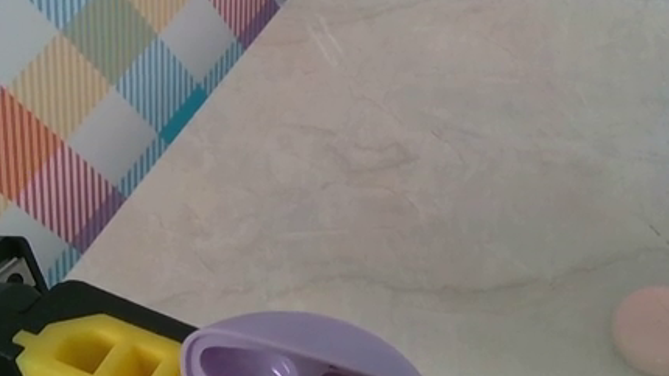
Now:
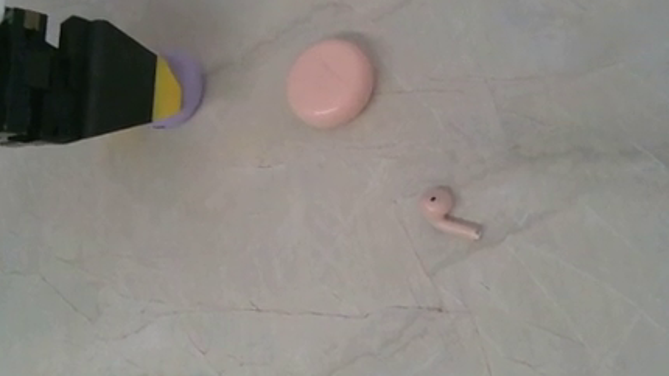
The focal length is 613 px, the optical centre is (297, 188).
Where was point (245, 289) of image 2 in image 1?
out of view
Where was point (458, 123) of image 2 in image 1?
out of view
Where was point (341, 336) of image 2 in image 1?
out of view
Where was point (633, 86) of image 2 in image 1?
out of view
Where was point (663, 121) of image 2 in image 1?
out of view
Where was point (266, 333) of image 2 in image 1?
out of view
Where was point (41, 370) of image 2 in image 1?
out of view
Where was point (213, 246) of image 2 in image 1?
out of view
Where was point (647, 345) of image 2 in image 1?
out of view
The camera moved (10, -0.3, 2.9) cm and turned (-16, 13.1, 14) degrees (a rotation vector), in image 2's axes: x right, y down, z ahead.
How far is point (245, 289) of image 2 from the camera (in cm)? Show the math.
In image 1: out of view, so can't triangulate
Estimated depth ~ 33.1 cm
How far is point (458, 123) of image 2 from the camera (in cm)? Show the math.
In image 1: out of view, so can't triangulate
Estimated depth ~ 30.6 cm
